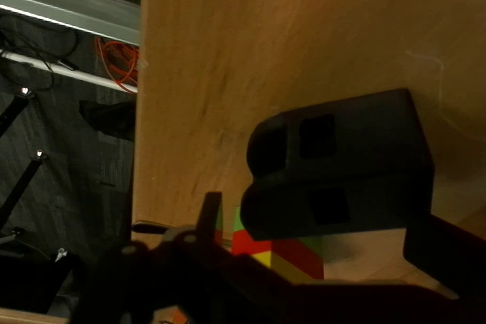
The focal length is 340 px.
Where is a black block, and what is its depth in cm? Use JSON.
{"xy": [339, 156], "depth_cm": 13.7}
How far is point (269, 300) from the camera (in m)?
0.081
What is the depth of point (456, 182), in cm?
19.9
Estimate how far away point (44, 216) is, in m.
2.416
